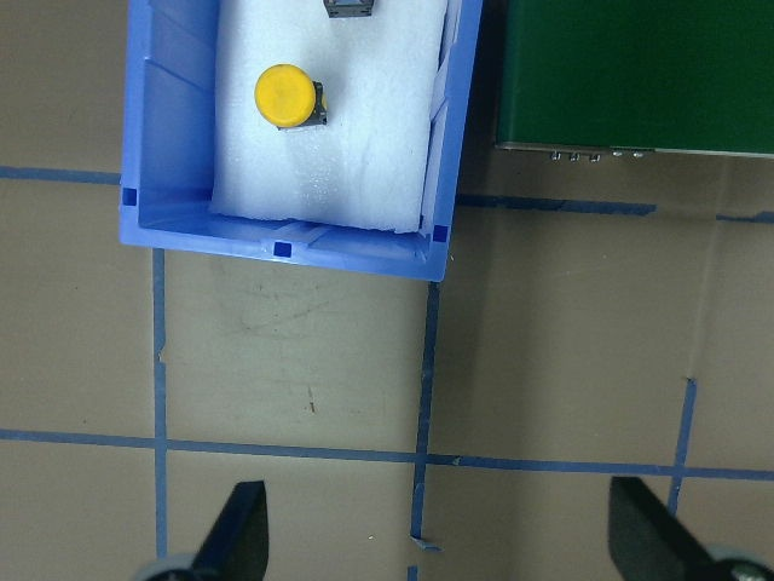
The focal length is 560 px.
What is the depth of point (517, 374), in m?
0.505
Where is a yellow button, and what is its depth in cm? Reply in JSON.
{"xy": [286, 96], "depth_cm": 35.5}
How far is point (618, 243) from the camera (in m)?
0.484
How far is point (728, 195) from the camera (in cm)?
47.6
